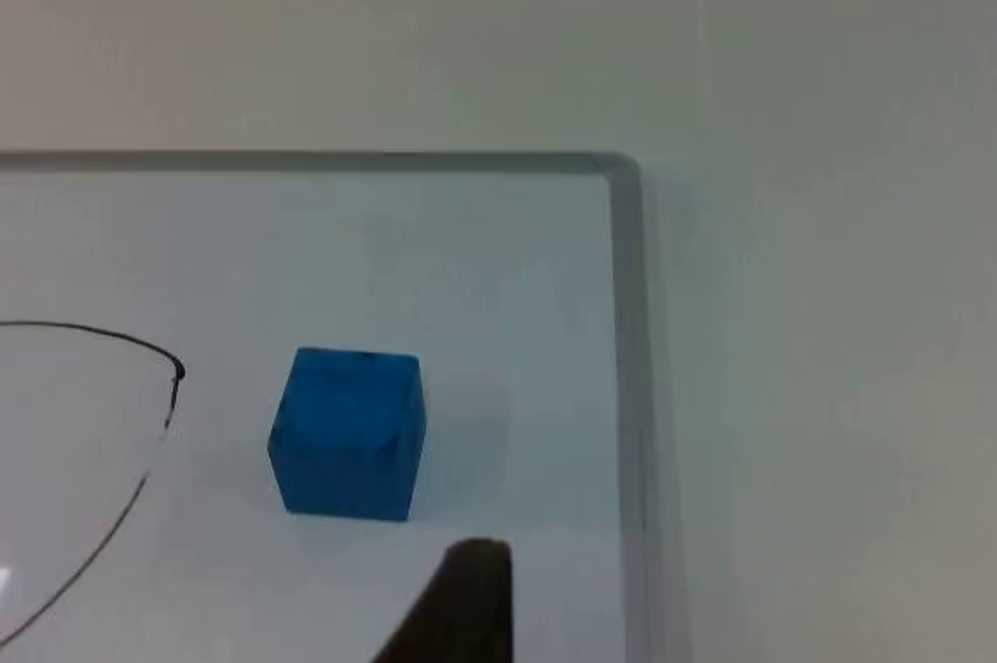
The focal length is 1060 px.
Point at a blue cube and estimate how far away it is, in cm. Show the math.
Position in the image: (351, 419)
Edges: (340, 514), (354, 351)
Size in pixels = sqrt((354 - 340)^2 + (514 - 351)^2) = 164 px
Actual size: about 6.7 cm
Distance = focal length * actual size / size in pixels = 1060 * 6.7 / 164 = 43.3 cm
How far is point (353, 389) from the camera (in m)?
0.423
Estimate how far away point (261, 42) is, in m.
0.679
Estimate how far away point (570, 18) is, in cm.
70.0
